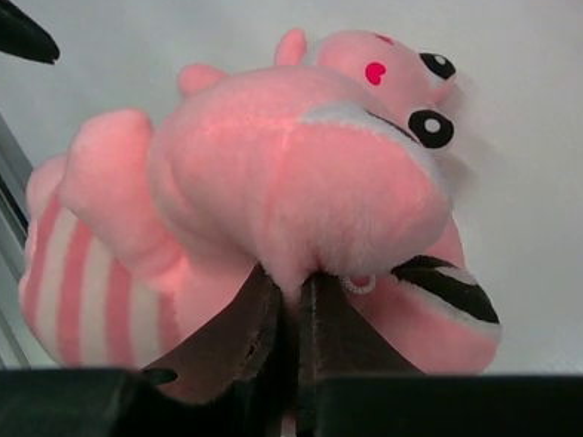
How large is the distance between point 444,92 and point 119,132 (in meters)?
0.28

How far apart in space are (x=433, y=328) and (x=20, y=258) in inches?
17.24

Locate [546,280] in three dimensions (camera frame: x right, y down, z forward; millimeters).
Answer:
(164, 40, 371)

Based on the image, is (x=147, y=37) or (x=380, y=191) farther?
(x=147, y=37)

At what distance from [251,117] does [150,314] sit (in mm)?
75

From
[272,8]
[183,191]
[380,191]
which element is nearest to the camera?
[380,191]

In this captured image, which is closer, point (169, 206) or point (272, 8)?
point (169, 206)

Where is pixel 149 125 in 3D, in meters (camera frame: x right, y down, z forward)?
(-0.042, -0.028, 0.174)

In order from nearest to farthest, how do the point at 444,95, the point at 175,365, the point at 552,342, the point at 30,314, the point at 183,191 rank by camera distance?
1. the point at 175,365
2. the point at 183,191
3. the point at 30,314
4. the point at 552,342
5. the point at 444,95

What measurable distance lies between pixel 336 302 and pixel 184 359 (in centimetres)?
3.3

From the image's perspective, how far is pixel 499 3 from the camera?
16.91 inches

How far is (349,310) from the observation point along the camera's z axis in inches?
4.02

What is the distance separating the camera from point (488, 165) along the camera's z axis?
1.314ft

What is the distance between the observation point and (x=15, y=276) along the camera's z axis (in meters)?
0.49

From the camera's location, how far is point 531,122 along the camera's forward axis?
1.310 ft

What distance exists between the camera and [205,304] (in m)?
0.17

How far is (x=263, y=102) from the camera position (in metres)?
0.13

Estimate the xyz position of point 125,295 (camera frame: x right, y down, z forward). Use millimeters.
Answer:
(-49, 23, 177)

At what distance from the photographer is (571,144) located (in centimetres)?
38.7

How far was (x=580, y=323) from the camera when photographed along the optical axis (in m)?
0.36

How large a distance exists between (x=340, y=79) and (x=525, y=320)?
0.28 m

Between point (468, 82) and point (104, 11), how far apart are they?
0.34 m

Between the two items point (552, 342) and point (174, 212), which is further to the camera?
point (552, 342)
